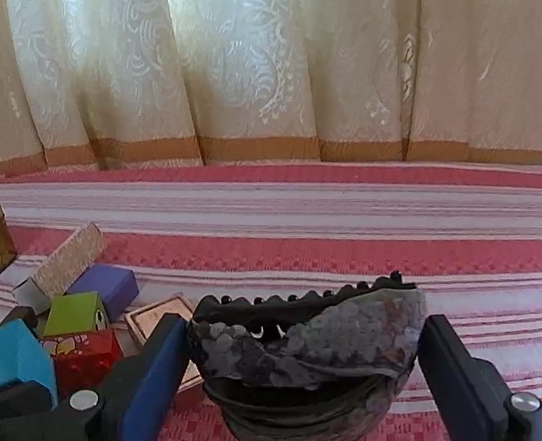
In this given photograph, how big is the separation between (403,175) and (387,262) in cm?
18.1

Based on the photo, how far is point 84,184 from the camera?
1.582 feet

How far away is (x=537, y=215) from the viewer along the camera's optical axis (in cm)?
34.0

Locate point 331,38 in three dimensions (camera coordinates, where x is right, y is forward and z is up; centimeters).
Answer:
(6.7, 42.5, 21.1)

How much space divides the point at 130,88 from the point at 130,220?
0.183 m

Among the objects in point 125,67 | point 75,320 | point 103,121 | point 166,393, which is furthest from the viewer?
point 103,121

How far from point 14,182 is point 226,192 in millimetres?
359

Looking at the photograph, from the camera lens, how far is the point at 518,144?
457 millimetres

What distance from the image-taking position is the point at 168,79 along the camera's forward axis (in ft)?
1.482

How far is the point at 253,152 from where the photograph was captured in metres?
0.501

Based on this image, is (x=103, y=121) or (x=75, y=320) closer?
(x=75, y=320)

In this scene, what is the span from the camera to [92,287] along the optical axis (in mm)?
253

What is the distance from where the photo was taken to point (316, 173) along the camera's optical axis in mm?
456

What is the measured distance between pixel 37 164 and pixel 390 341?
1.948 feet

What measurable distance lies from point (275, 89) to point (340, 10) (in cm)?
12.0

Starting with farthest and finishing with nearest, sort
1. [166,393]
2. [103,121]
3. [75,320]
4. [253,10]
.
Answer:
[103,121] → [253,10] → [75,320] → [166,393]

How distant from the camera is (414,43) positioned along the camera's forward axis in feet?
1.347

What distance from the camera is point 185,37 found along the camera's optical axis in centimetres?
44.7

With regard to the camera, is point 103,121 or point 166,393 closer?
point 166,393

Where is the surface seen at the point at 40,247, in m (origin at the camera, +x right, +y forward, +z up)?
(-0.226, 0.344, -0.027)

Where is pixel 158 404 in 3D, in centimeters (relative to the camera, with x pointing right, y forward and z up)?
(-2.8, 8.6, -4.4)

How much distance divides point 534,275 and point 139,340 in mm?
283

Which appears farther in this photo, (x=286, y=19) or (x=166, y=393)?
(x=286, y=19)
